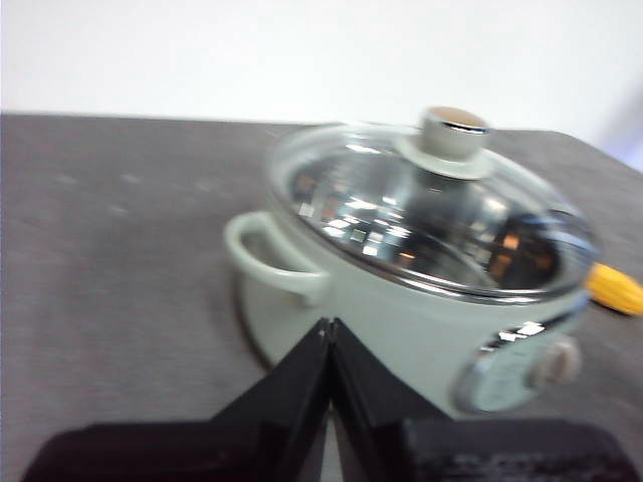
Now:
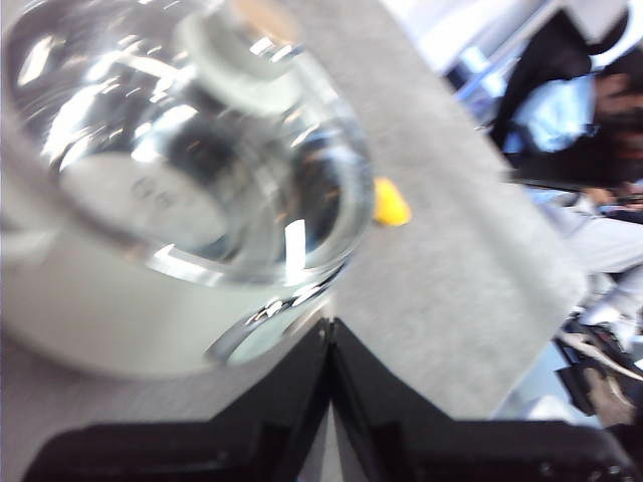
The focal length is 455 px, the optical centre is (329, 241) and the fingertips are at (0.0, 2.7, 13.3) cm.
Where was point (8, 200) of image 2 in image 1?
[298, 254]
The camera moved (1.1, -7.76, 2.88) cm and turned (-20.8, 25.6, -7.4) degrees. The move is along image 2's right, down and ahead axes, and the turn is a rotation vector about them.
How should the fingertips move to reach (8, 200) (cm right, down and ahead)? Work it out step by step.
Match in image 1: (298, 254)
Lens distortion: small
Corrected for the turn = (298, 254) rotated by (20.8, -25.6, 7.4) degrees = (70, 48)
Shift in y = 48 - 200 = -152 px
Pixels from centre = 48 - 241 = -193 px
Depth = (focal length · move down - pixels from centre · move ahead) / shift = (455 · (-7.76) - (-193) · 2.88) / (-152) = (-3530.8 - (-555.84)) / (-152) = -2974.96 / (-152) = 19.6 cm
Right of the camera ≈ -13.7 cm
Down from the camera ≈ -1.8 cm
Offset = (right, down, depth) - fingertips = (-13.7, -1.8, 19.6) - (0.0, 2.7, 13.3) = (-13.7, -4.5, 6.3) cm
Would closing now pinch that exact spot? no
